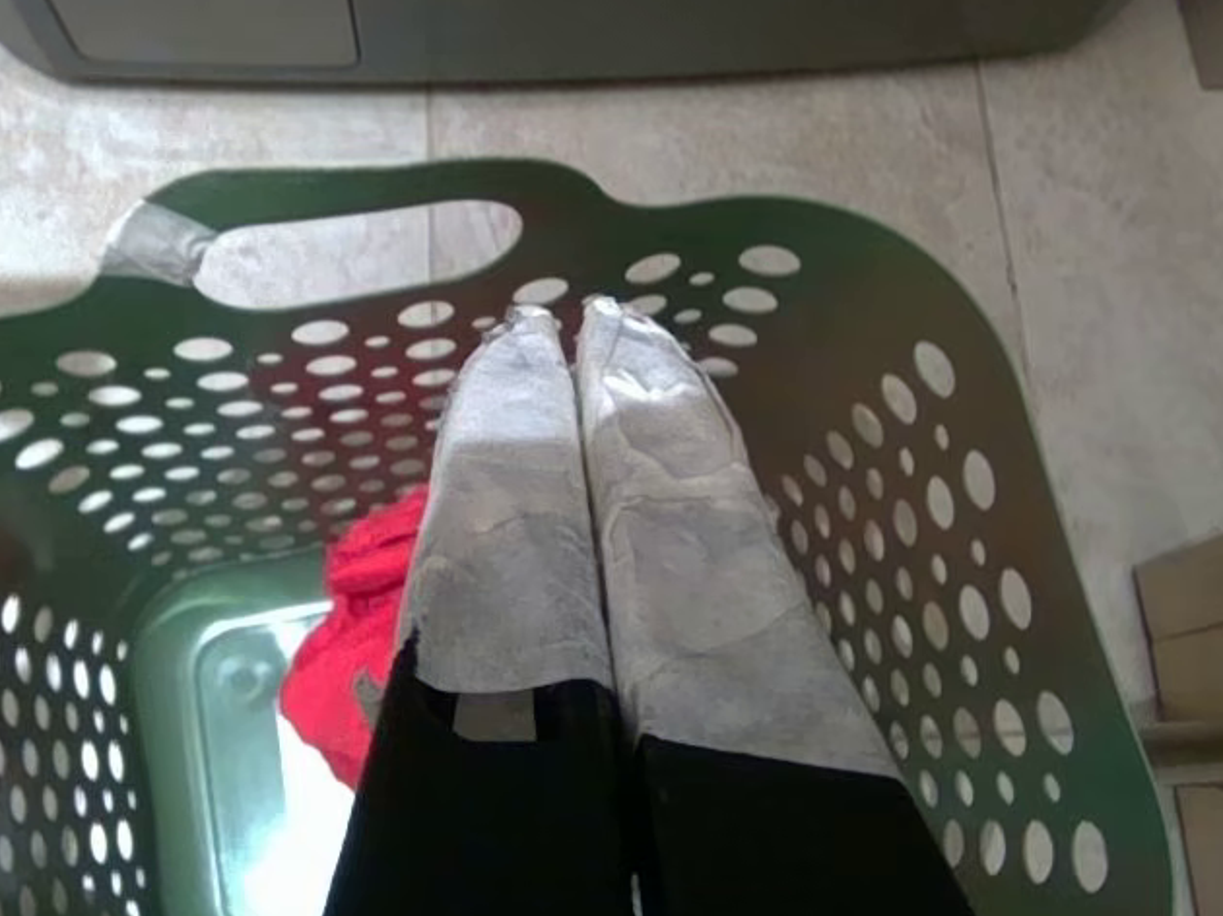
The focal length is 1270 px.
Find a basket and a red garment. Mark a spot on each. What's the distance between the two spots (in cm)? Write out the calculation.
Basket: pixel (68, 493), depth ~ 50.2 cm
Red garment: pixel (346, 653), depth ~ 59.6 cm
Gap across the image ~ 13.0 cm
Depth gap = 59.6 - 50.2 = 9.4 cm
Distance = sqrt(gap across the image**2 + depth gap**2) = sqrt(13.0**2 + 9.4**2) = 16.0 cm
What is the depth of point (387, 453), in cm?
54.5
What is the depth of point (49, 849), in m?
0.510
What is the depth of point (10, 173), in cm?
74.4
